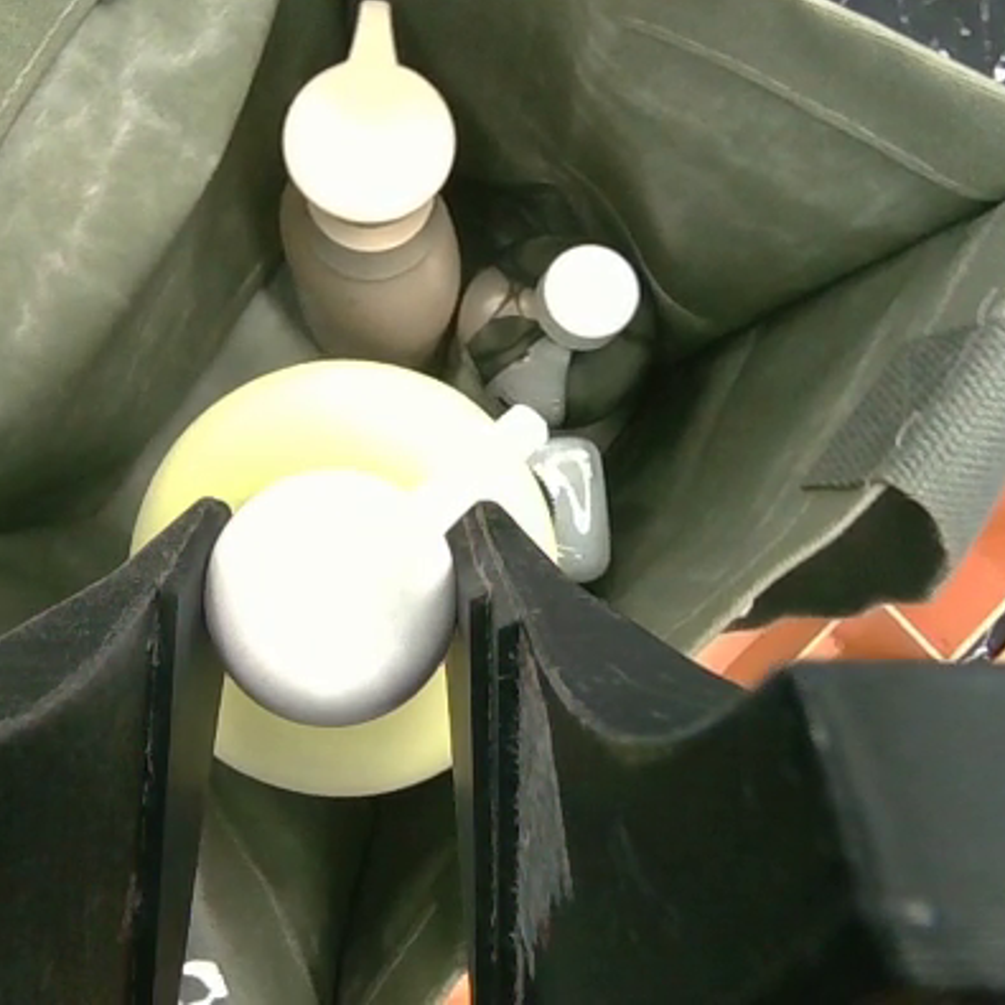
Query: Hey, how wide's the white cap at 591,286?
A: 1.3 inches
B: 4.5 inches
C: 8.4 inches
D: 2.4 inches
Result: A
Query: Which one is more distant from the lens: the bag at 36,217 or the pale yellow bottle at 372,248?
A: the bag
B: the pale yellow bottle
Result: B
